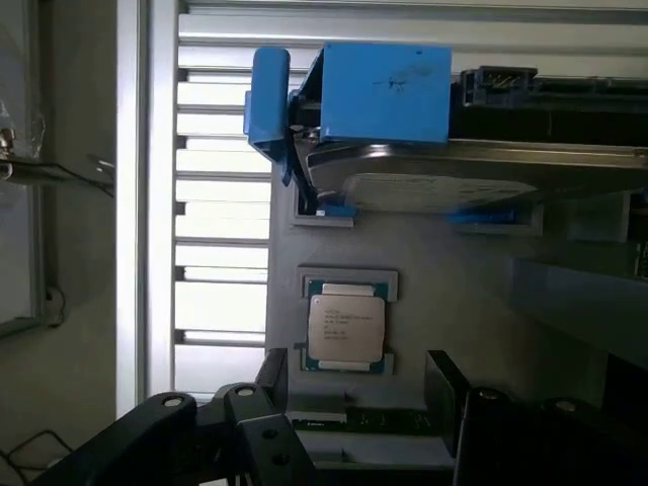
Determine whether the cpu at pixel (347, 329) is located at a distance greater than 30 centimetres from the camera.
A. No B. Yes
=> A.
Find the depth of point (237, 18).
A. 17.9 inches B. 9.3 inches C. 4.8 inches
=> B.
